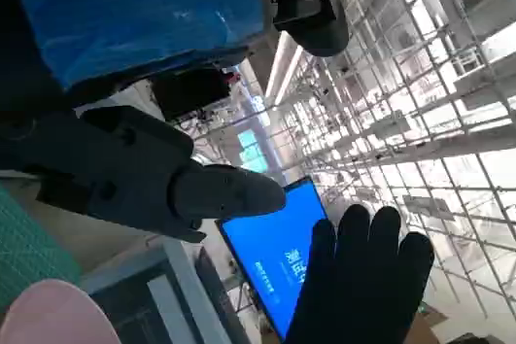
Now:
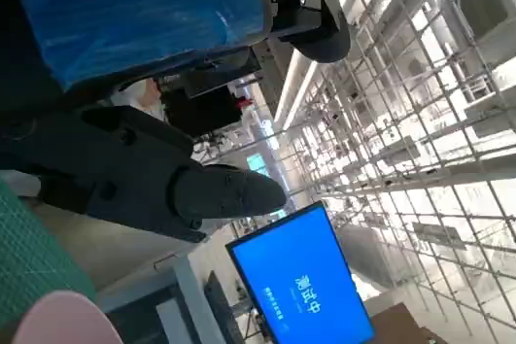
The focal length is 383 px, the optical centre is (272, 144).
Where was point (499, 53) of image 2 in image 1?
[489, 25]
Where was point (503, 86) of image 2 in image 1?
[493, 59]
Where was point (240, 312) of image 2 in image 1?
[232, 286]
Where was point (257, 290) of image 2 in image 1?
[248, 266]
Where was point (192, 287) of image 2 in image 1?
[183, 263]
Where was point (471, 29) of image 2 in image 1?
[462, 0]
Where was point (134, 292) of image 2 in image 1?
[125, 270]
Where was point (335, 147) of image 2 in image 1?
[326, 122]
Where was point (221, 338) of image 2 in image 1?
[212, 312]
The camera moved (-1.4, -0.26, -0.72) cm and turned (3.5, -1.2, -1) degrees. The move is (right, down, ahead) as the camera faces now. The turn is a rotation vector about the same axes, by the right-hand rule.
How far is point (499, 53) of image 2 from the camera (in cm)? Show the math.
Same point in image 1: (489, 25)
Lens distortion: small
Without the rotation = (489, 25) rotated by (-3.5, 1.2, 1) degrees = (498, 53)
Shift in x = 498 − 499 = -1 px, too small to triangulate
Depth by eye ≈ 281.6 cm
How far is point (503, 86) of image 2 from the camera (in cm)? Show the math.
Same point in image 1: (493, 59)
Lens distortion: small
Without the rotation = (493, 59) rotated by (-3.5, 1.2, 1) degrees = (502, 86)
Shift in x = 502 − 503 = -1 px, too small to triangulate
Depth by eye ≈ 293.3 cm
